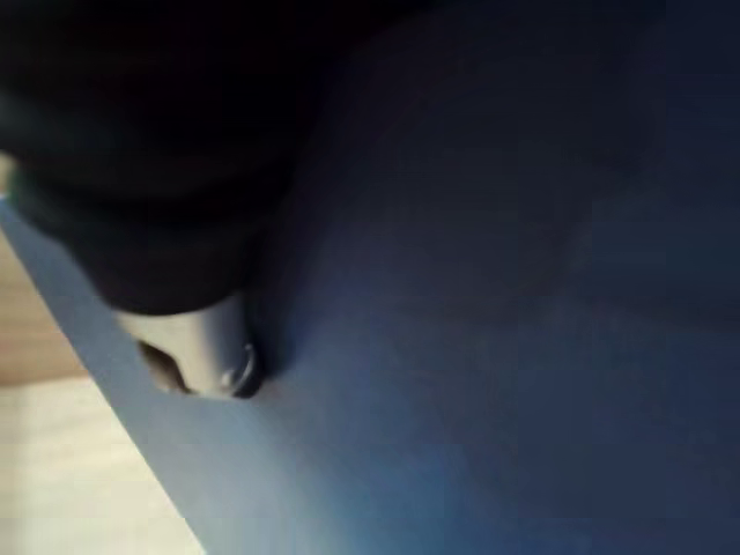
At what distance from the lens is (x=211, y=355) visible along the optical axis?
84mm

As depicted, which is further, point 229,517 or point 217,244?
point 229,517

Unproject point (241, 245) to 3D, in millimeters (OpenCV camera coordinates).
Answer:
(-22, -10, 71)

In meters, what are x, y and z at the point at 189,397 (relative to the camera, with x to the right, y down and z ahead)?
(-0.054, 0.034, 0.122)

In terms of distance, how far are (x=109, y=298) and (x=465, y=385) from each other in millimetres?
71

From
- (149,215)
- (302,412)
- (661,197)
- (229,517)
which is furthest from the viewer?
(229,517)

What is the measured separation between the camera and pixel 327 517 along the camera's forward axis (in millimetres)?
103

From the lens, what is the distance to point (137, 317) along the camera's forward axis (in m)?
0.077

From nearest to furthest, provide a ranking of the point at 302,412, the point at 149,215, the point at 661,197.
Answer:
1. the point at 661,197
2. the point at 149,215
3. the point at 302,412

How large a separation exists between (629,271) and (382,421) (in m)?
0.051

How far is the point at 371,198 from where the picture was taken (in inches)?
2.38

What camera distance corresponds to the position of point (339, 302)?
0.235 feet

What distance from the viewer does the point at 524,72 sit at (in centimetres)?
4.3

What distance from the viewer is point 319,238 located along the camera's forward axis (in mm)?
69

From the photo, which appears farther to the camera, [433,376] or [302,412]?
[302,412]

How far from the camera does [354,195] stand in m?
0.062

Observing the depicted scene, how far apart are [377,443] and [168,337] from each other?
2.02 inches

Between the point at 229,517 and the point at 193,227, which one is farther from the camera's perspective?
the point at 229,517

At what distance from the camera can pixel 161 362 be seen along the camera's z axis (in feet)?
0.284

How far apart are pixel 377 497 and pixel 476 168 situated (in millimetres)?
74

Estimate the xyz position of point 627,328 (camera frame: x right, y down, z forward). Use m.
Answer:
(0.035, 0.004, 0.046)

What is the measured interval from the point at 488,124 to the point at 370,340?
0.041m
